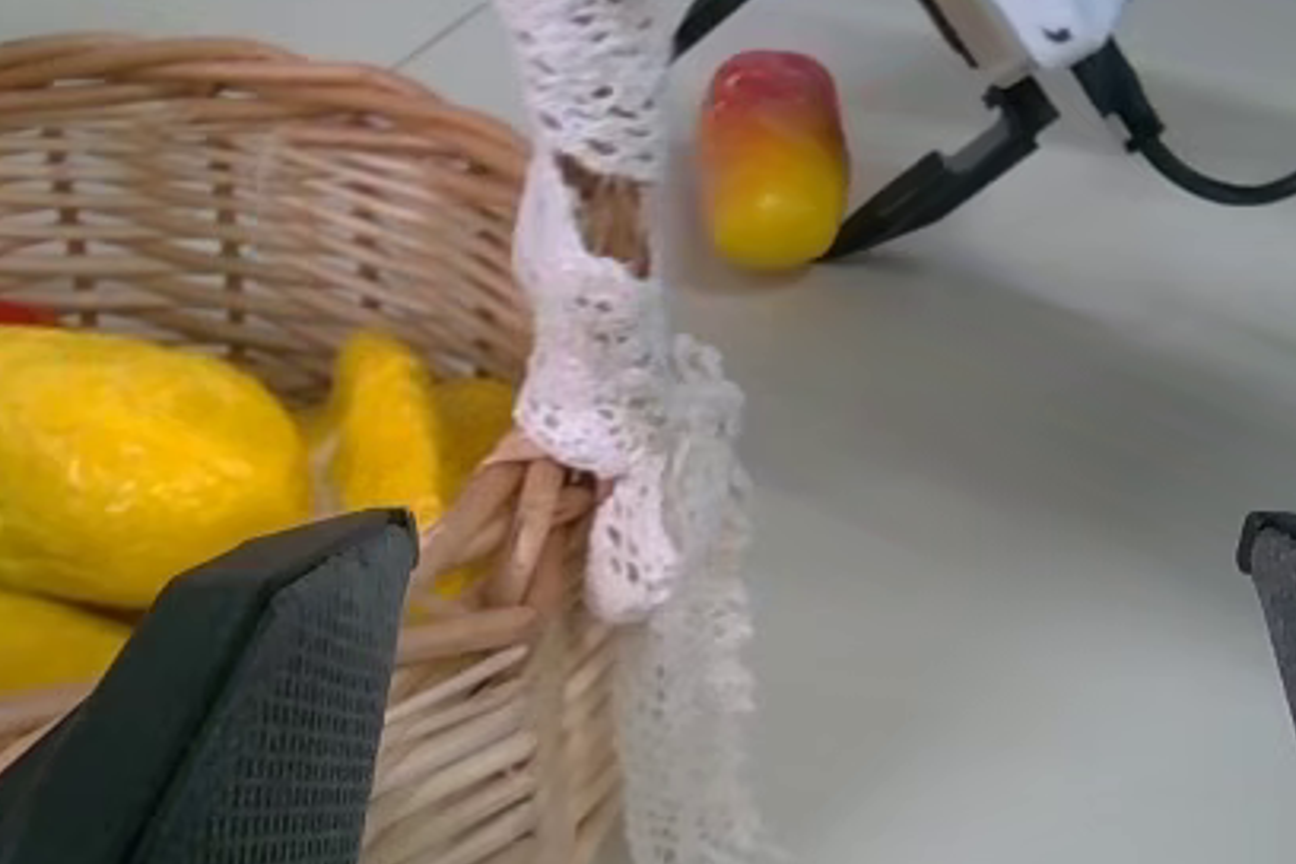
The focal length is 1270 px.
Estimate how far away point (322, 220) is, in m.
0.262
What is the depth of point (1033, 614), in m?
0.281
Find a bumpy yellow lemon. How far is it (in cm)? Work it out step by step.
Position in the image: (68, 462)
Edges: (70, 599), (122, 337)
Apparent size = sqrt((122 - 70)^2 + (599 - 337)^2) = 267 px
Actual size: about 4.6 cm
Depth = focal length * actual size / apparent size = 1270 * 4.6 / 267 = 21.9 cm
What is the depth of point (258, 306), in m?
0.275
